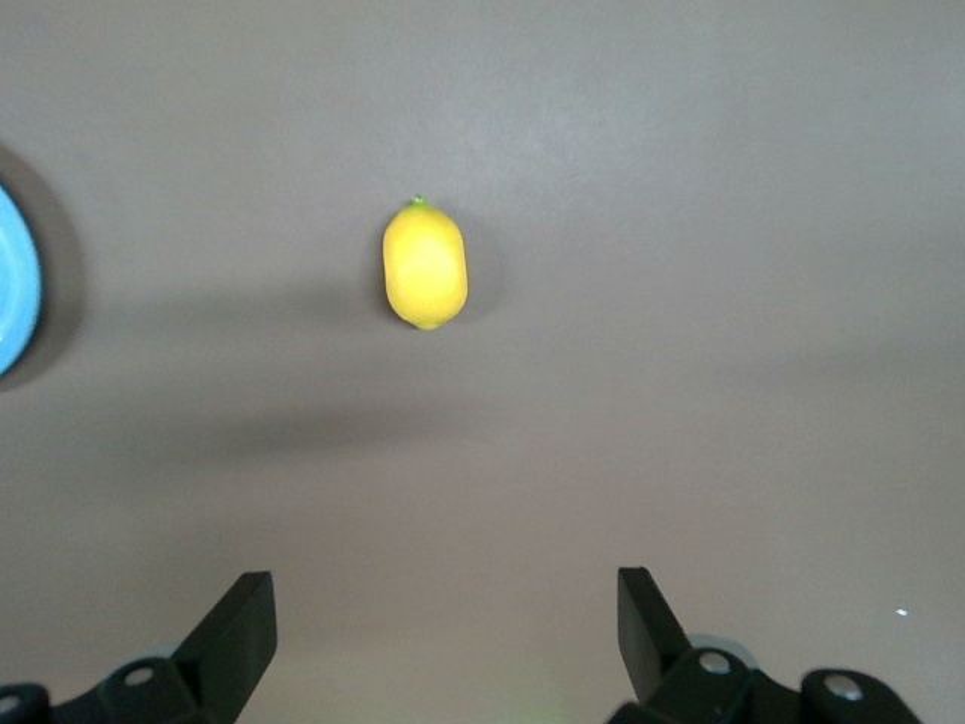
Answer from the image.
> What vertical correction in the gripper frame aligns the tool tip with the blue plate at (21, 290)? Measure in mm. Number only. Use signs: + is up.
83
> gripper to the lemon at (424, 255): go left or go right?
left
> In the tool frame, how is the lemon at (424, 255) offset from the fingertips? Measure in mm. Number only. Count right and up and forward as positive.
[-28, 105, 240]
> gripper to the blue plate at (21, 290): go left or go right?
left
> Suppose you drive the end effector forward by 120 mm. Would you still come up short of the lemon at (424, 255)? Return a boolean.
true
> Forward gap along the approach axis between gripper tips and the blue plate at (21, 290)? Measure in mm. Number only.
253
